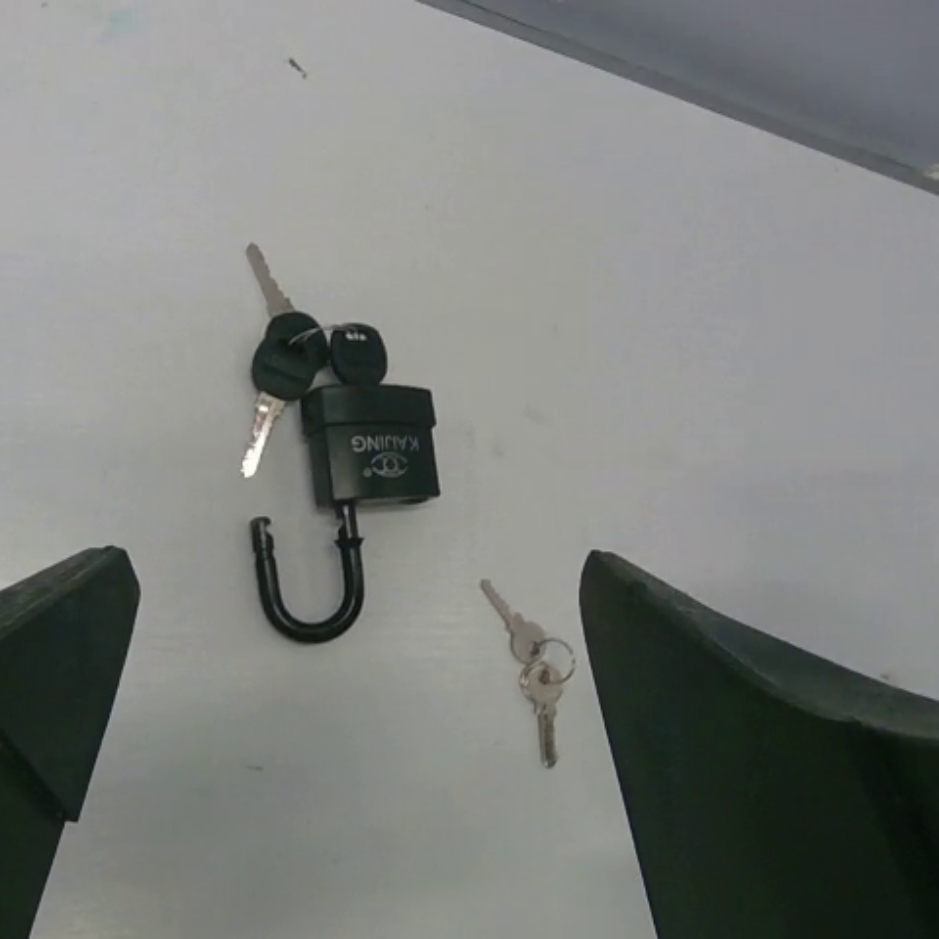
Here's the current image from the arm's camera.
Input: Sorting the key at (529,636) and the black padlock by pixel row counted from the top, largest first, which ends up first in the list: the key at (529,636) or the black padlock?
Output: the key
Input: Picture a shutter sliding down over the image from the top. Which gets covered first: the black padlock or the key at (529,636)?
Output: the black padlock
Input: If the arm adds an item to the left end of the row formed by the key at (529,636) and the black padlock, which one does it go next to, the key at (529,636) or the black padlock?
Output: the black padlock
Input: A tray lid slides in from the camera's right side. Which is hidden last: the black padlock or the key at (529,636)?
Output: the black padlock
